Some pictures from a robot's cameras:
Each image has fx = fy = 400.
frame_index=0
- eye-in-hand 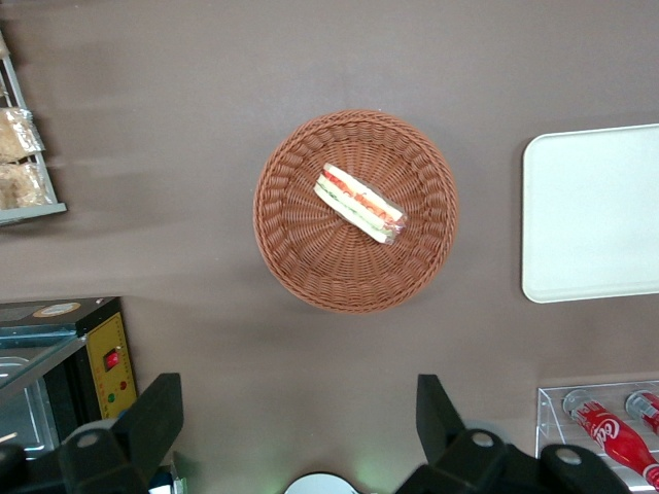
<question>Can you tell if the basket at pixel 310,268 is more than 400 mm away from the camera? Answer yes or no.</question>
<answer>yes</answer>
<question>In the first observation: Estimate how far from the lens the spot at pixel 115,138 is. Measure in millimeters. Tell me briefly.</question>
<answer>About 603 mm from the camera.</answer>
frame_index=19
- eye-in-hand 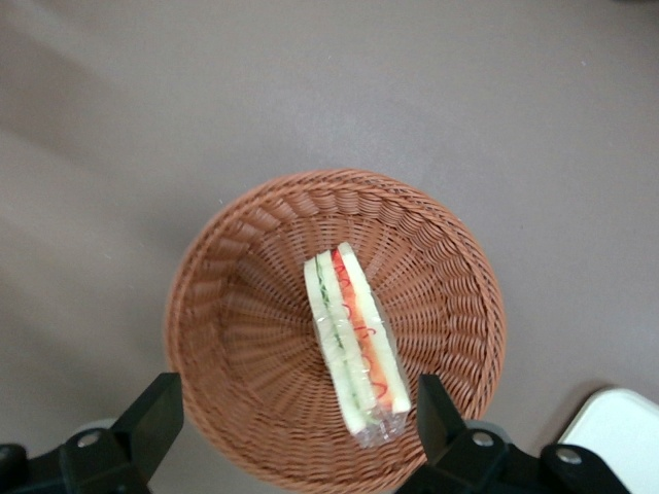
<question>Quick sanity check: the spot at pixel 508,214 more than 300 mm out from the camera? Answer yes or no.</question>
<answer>yes</answer>
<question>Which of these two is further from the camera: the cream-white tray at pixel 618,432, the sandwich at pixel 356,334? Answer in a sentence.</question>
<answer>It would be the cream-white tray.</answer>
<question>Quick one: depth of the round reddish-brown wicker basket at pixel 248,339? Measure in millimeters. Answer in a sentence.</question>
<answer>The camera is 385 mm from the round reddish-brown wicker basket at pixel 248,339.</answer>
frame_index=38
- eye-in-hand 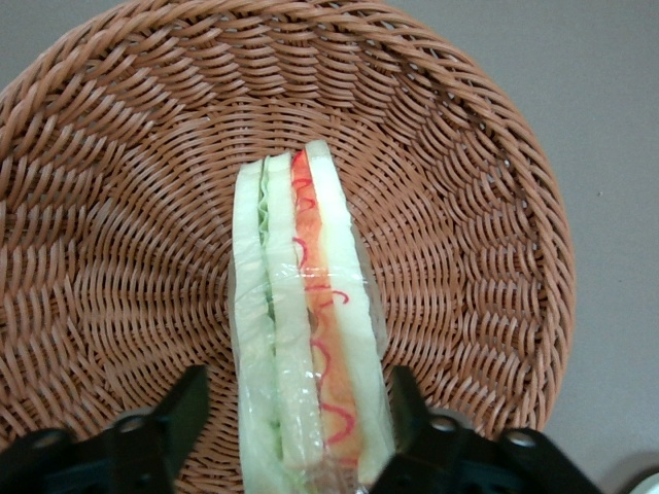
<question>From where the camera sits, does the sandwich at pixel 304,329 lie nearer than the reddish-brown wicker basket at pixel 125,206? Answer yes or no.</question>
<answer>yes</answer>
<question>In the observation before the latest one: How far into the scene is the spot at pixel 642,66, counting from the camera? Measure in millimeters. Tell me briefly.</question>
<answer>Depth: 364 mm.</answer>
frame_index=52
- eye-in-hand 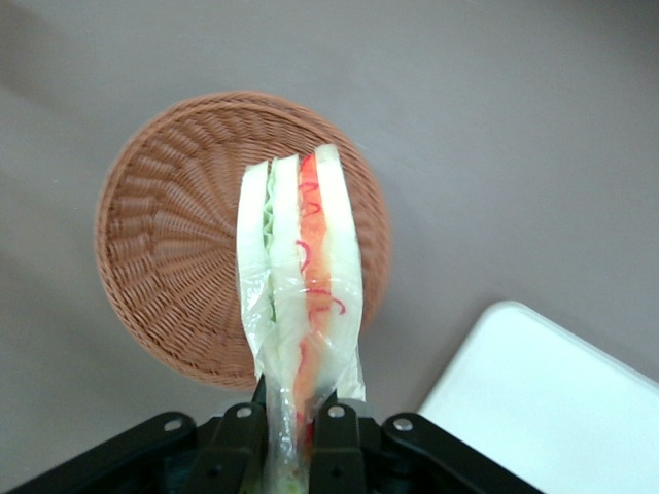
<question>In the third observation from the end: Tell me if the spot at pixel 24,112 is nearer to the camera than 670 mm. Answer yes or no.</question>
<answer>yes</answer>
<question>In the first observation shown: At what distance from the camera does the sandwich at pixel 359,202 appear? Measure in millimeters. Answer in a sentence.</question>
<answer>The camera is 527 mm from the sandwich at pixel 359,202.</answer>
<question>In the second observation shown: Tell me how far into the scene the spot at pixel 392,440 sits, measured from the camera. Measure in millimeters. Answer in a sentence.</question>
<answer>The camera is 381 mm from the spot at pixel 392,440.</answer>
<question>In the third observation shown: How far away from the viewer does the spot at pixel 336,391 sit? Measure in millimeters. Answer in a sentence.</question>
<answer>I'd say 126 mm.</answer>
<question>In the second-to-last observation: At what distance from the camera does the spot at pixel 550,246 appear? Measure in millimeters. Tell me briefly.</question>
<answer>Somewhere near 184 mm.</answer>
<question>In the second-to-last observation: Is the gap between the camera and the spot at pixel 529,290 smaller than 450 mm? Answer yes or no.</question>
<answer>yes</answer>
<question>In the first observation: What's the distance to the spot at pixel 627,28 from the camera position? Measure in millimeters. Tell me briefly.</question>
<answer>564 mm, roughly.</answer>
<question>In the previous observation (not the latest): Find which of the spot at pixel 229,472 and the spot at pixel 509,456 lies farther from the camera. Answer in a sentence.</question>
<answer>The spot at pixel 229,472 sits farther back.</answer>
